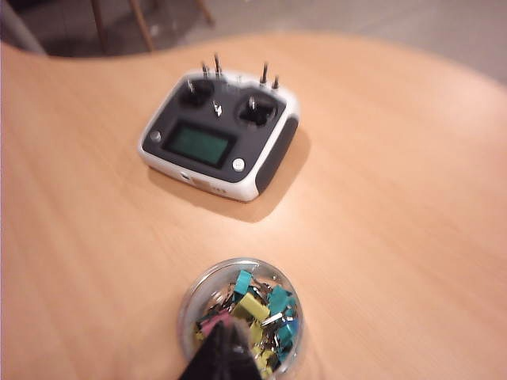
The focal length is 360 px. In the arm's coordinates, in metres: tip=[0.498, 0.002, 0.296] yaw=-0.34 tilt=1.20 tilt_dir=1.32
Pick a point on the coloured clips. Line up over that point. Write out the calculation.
Coloured clips: at (261, 304)
Spot straight below the gripper: below the image
Offset right in the image ≈ -0.035 m
Offset up in the image ≈ 0.077 m
Image right, in the arm's axes = (cos(yaw), sin(yaw)) = (cos(-0.34), sin(-0.34)) = (0.943, -0.333)
Image up, in the arm's axes = (-sin(yaw), cos(yaw)) = (0.333, 0.943)
Move = offset right · image right + offset up · image up = -0.035 · (0.943, -0.333) + 0.077 · (0.333, 0.943) = (-0.007, 0.084) m
Goal = tip + move = (0.498, 0.002) + (-0.007, 0.084) = (0.491, 0.086) m
Length of the move = √((-0.007)² + 0.084²) = 0.084 m
Lined up before the move (within 0.02 m)? 0.084 ≥ 0.02, so no
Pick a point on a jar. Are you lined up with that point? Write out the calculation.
Jar: at (242, 317)
Spot straight below the gripper: below the image
Offset right in the image ≈ -0.052 m
Offset up in the image ≈ 0.066 m
Image right, in the arm's axes = (cos(yaw), sin(yaw)) = (cos(-0.34), sin(-0.34)) = (0.943, -0.333)
Image up, in the arm's axes = (-sin(yaw), cos(yaw)) = (0.333, 0.943)
Move = offset right · image right + offset up · image up = -0.052 · (0.943, -0.333) + 0.066 · (0.333, 0.943) = (-0.027, 0.080) m
Goal = tip + move = (0.498, 0.002) + (-0.027, 0.080) = (0.471, 0.082) m
Length of the move = √((-0.027)² + 0.080²) = 0.084 m
Lined up (within 0.02 m)? 0.084 ≥ 0.02, so no
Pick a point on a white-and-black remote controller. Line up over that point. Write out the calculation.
White-and-black remote controller: at (223, 134)
Spot straight below the gripper: below the image
Offset right in the image ≈ -0.077 m
Offset up in the image ≈ 0.263 m
Image right, in the arm's axes = (cos(yaw), sin(yaw)) = (cos(-0.34), sin(-0.34)) = (0.943, -0.333)
Image up, in the arm's axes = (-sin(yaw), cos(yaw)) = (0.333, 0.943)
Move = offset right · image right + offset up · image up = -0.077 · (0.943, -0.333) + 0.263 · (0.333, 0.943) = (0.015, 0.274) m
Goal = tip + move = (0.498, 0.002) + (0.015, 0.274) = (0.513, 0.276) m
Length of the move = √(0.015² + 0.274²) = 0.274 m
Lined up before the move (within 0.02 m)? 0.274 ≥ 0.02, so no
